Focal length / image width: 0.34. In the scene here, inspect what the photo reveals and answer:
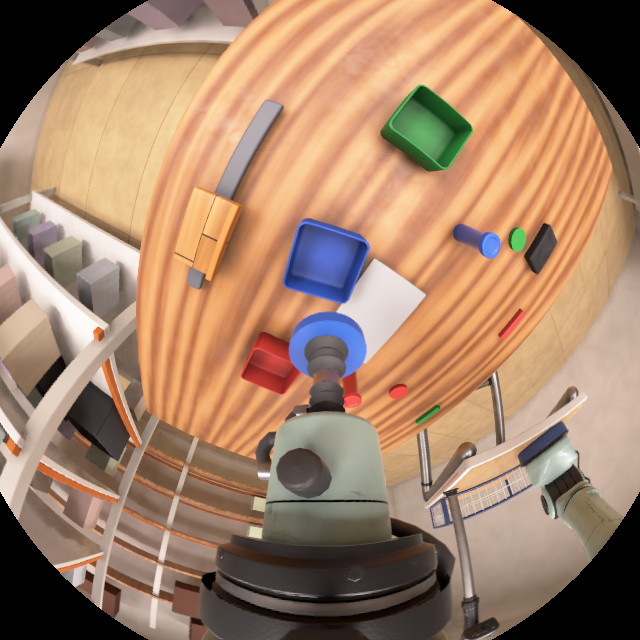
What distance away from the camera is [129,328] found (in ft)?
1.806

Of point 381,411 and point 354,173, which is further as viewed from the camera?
point 381,411

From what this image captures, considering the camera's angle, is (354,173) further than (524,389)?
No

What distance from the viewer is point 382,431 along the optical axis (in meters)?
0.561

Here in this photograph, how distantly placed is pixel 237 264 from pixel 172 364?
1.052ft

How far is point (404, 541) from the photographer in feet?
0.093

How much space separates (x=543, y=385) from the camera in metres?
1.785

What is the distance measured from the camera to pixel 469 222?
0.854 feet

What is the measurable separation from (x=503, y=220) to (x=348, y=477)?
418 mm

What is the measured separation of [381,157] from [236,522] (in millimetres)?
3412

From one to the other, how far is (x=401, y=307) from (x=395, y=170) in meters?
0.208

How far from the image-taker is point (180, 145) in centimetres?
20.1

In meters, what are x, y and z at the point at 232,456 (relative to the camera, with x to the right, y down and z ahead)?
(-1.235, 1.927, 2.501)

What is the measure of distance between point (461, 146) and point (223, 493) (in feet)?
11.302

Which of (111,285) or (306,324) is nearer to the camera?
(306,324)

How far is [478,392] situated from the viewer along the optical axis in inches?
66.65

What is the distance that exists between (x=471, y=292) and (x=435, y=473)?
400.0 centimetres

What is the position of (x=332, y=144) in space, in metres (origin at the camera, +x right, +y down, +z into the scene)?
(0.016, -0.225, 0.217)

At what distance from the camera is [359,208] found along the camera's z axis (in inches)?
10.40

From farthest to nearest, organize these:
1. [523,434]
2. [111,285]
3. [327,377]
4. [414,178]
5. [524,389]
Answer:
[524,389] > [111,285] > [523,434] > [414,178] > [327,377]

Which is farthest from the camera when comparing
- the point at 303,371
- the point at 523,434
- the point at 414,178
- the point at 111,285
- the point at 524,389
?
the point at 524,389

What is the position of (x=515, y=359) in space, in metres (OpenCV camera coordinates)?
(1.861, 0.376, 1.471)

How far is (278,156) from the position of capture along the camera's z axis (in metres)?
0.226
